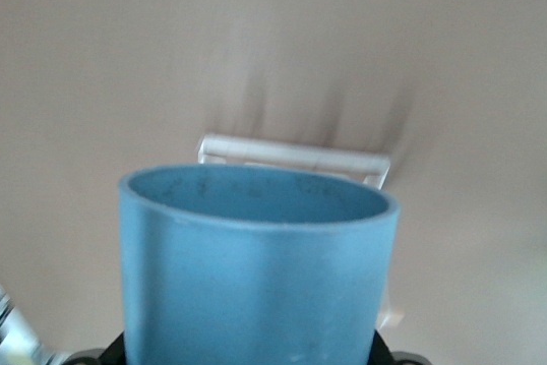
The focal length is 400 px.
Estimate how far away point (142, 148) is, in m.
0.49
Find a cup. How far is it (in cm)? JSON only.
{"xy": [254, 284], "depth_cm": 8.7}
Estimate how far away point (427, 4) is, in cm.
35.4
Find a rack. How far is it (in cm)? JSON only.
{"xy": [296, 157], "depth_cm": 48.1}
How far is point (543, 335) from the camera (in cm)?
74.8
